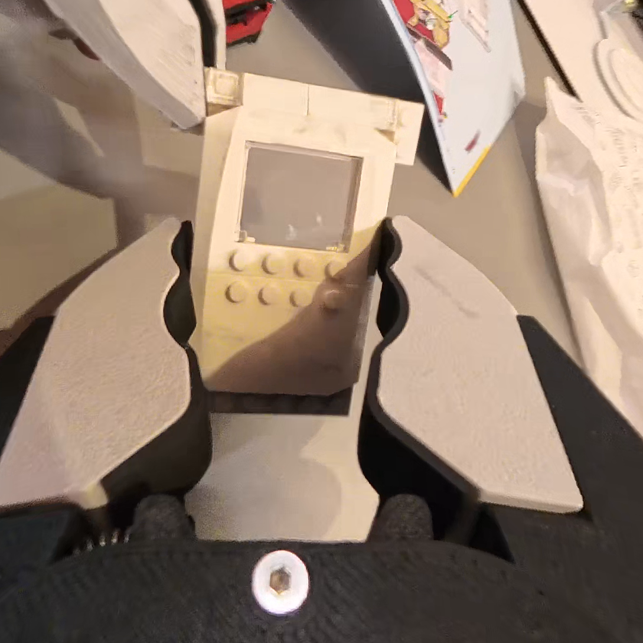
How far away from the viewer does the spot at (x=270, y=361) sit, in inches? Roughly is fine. 5 in
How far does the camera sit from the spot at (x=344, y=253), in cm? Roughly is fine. 12 cm
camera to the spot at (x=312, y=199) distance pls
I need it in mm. 114 mm
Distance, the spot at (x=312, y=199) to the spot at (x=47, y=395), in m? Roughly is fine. 0.07 m
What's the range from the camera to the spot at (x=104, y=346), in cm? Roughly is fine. 8 cm
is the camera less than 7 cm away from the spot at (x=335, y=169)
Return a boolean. false
